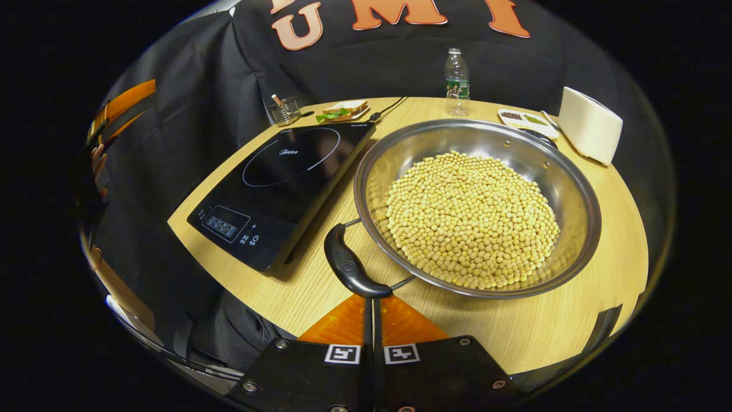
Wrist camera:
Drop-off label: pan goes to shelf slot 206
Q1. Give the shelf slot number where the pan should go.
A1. Slot 206

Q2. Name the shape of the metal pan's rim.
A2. Round

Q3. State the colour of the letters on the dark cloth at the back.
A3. The letters are orange with pale edges.

Q4. What's the range from the camera to the induction cooktop at [281, 189]? Report lengths in cm. Round it.
A4. 26 cm

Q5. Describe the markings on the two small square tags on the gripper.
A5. Black and white blocky patterns

